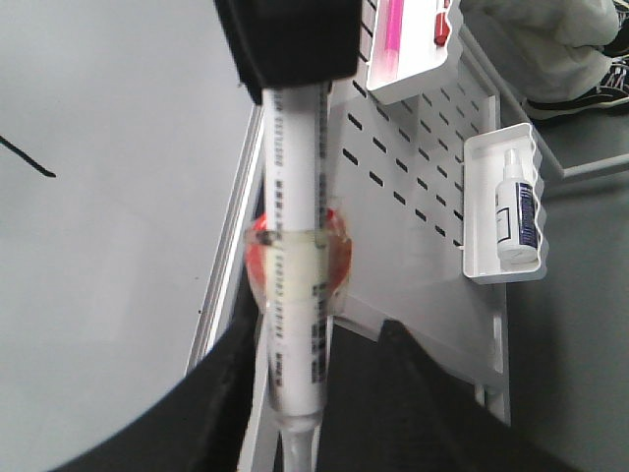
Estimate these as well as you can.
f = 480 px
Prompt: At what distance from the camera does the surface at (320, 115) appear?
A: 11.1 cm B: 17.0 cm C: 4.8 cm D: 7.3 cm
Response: A

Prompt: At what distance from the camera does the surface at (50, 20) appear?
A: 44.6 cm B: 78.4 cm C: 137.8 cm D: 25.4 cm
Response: D

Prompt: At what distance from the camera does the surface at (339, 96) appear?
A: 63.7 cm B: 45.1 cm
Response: B

